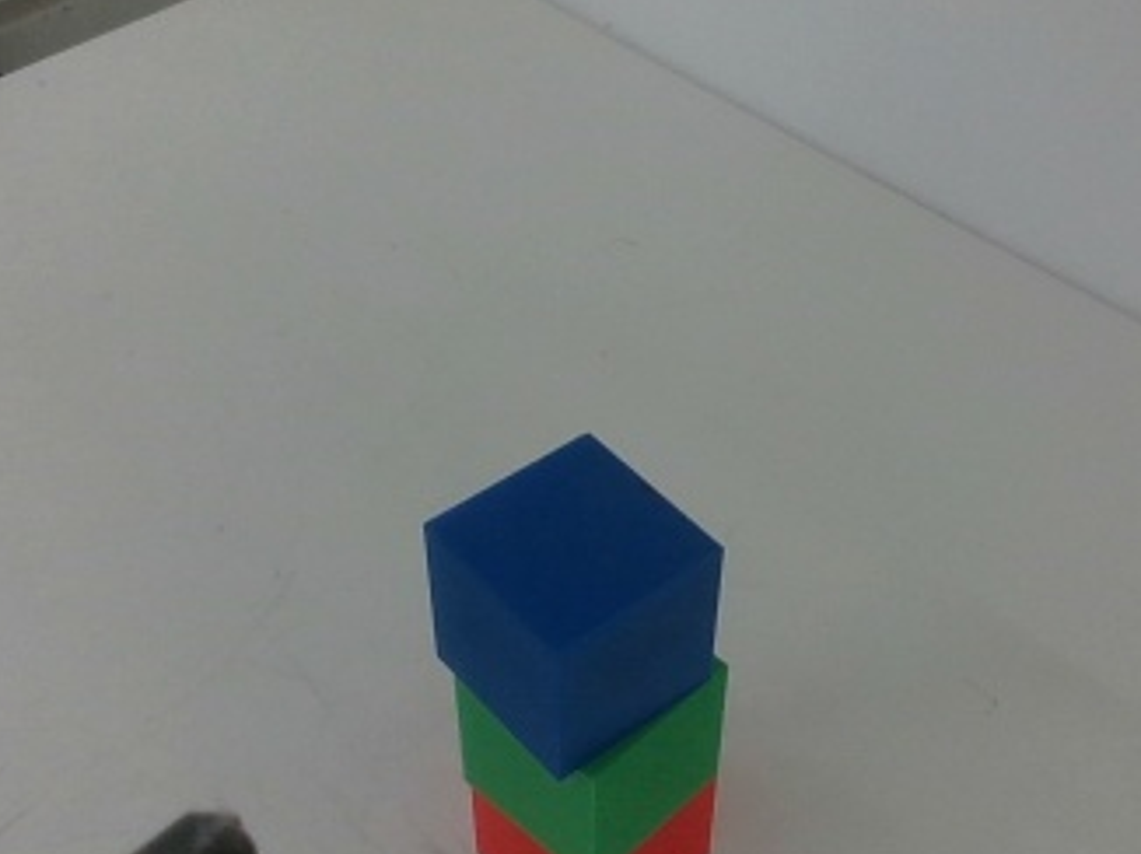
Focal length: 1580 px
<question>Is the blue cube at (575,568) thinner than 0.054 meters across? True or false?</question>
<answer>False</answer>
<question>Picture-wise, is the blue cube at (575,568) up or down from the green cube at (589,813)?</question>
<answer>Up</answer>
